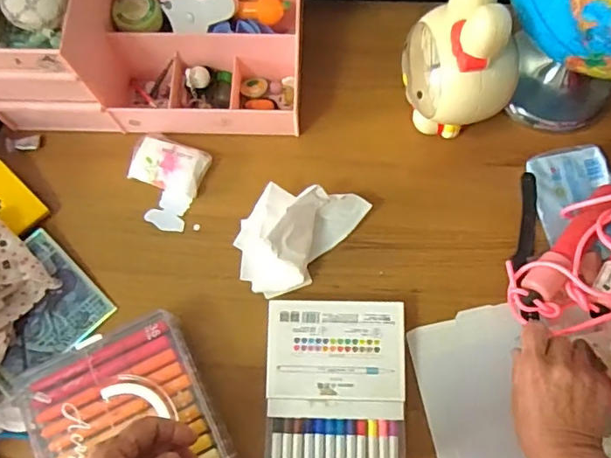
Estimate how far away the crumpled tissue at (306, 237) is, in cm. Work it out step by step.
Edges: (354, 193), (267, 298)
True span: about 14.7 cm
Span in pixels = sqrt((354 - 267)^2 + (298 - 193)^2) = 136 px
Focal length: about 540 px
Depth = focal length * true span / span in pixels = 540 * 14.7 / 136 = 58.4 cm
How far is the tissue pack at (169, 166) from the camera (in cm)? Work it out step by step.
Edges: (132, 152), (204, 177)
True span: about 9.0 cm
Span in pixels = sqrt((204 - 132)^2 + (177 - 152)^2) = 76 px
Depth = focal length * true span / span in pixels = 540 * 9.0 / 76 = 63.9 cm
